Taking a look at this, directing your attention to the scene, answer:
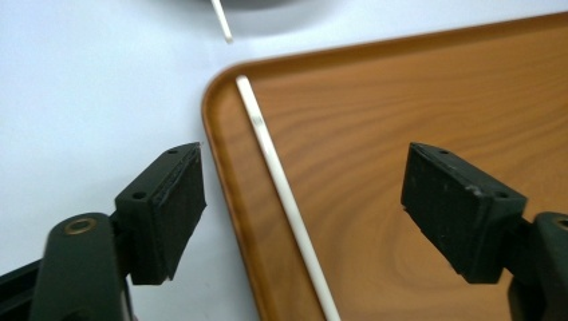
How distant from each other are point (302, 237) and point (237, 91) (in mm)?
93

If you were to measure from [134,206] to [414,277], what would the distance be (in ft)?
0.457

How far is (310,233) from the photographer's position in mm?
150

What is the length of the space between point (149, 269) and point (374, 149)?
14.0cm

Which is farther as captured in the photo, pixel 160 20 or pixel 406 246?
pixel 160 20

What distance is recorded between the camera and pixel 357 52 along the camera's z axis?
0.195 meters

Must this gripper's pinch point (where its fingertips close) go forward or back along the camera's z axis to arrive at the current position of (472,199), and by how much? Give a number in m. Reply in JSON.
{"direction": "back", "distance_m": 0.039}

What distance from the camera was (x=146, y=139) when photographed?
0.158 meters

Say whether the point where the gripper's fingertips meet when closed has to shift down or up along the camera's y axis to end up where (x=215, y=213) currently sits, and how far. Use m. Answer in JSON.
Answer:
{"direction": "down", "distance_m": 0.025}

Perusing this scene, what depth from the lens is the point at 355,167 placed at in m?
0.169

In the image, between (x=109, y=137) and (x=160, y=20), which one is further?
(x=160, y=20)

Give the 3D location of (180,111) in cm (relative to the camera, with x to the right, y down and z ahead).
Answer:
(-6.0, -2.9, 16.9)

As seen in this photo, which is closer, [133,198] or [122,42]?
[133,198]

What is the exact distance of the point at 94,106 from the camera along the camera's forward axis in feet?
0.514

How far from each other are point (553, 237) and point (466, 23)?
0.802 ft

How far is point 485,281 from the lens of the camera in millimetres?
74

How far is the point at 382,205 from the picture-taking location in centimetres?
16.2

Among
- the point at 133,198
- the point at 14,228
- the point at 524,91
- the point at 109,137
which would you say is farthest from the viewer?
the point at 524,91

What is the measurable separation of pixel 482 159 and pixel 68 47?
0.861 ft

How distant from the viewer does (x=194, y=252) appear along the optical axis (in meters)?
0.141

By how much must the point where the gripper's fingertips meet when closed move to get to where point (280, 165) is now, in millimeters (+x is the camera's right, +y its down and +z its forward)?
(-12, 0, 49)

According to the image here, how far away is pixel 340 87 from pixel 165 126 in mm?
111

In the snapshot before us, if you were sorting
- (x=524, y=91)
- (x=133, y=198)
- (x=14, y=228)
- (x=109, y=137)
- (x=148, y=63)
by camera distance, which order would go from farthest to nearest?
(x=524, y=91) > (x=148, y=63) > (x=109, y=137) > (x=14, y=228) > (x=133, y=198)

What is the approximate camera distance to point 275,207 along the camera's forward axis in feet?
0.501

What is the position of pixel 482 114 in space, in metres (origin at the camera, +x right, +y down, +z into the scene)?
(0.137, -0.032, 0.200)

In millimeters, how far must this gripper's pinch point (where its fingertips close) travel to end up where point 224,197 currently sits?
51

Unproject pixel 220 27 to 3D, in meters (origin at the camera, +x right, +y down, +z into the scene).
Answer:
(-0.044, -0.091, 0.198)
